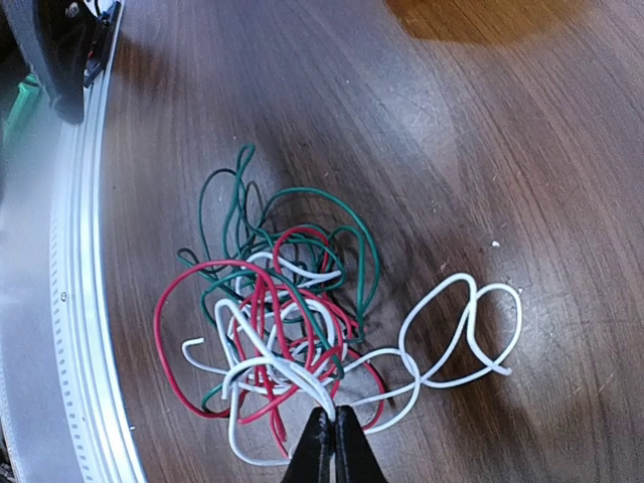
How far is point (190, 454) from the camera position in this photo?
0.579 feet

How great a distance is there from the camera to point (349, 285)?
0.155 metres

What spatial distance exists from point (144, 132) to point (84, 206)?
110mm

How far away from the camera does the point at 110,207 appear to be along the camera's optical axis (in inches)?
10.23

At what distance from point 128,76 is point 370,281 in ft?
1.134

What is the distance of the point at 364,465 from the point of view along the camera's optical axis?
61 millimetres

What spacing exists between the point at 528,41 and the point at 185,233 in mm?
231

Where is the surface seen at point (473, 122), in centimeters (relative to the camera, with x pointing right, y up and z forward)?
(6.9, 5.5, 14.4)

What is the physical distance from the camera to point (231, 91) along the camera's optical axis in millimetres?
217

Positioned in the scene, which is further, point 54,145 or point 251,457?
point 54,145

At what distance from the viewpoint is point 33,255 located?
343 millimetres

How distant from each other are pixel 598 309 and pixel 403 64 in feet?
0.500

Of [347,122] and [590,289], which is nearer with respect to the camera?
[590,289]

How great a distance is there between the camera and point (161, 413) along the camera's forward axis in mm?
192

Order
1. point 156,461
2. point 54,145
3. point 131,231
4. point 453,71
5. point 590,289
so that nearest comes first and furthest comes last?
point 590,289, point 453,71, point 156,461, point 131,231, point 54,145

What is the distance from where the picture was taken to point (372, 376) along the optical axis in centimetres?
14.2

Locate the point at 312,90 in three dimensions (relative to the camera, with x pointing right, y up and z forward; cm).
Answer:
(-0.8, 8.7, 18.6)
